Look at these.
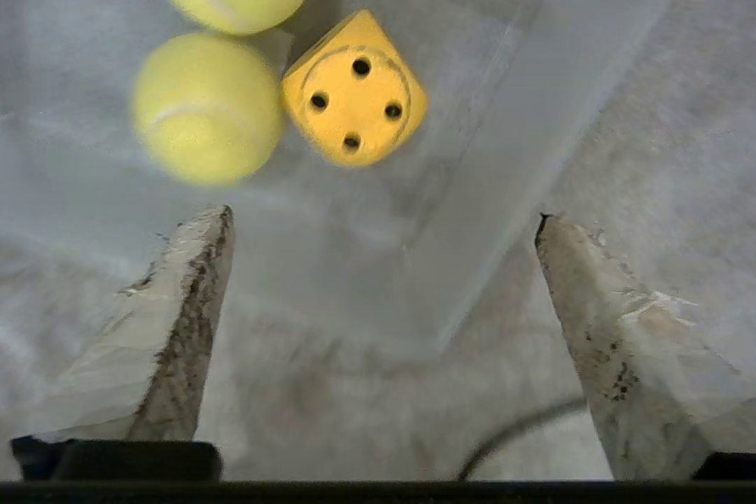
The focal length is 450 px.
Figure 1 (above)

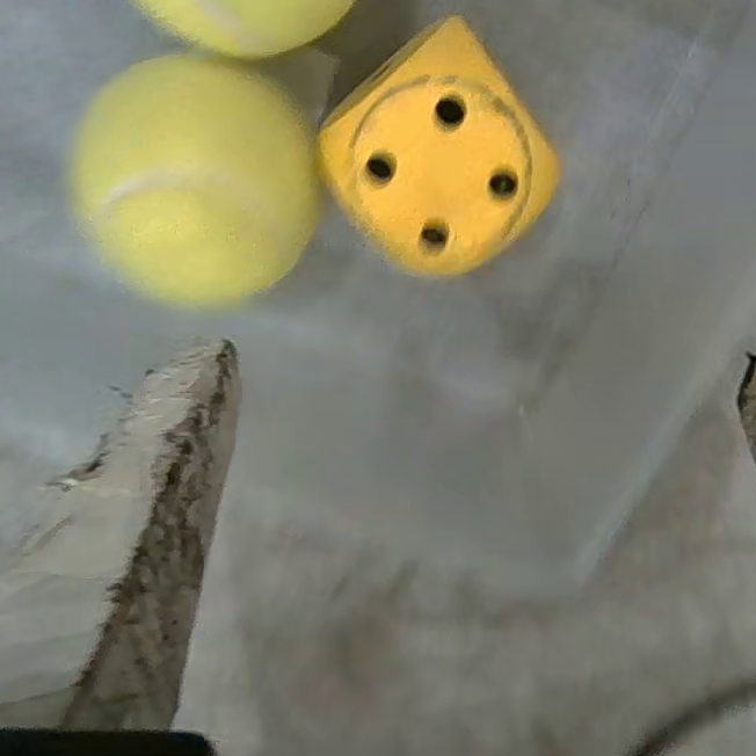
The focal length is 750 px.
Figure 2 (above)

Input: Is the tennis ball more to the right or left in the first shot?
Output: left
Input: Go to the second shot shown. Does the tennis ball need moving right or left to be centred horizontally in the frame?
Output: right
